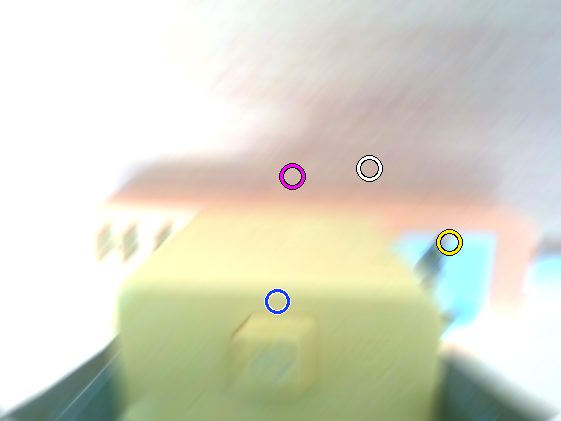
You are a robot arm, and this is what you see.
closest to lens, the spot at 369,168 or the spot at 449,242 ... the spot at 449,242
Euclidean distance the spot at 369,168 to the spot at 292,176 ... 1.2 inches
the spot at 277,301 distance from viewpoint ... 2.6 inches
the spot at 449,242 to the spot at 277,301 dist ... 3.0 inches
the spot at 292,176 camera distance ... 5.9 inches
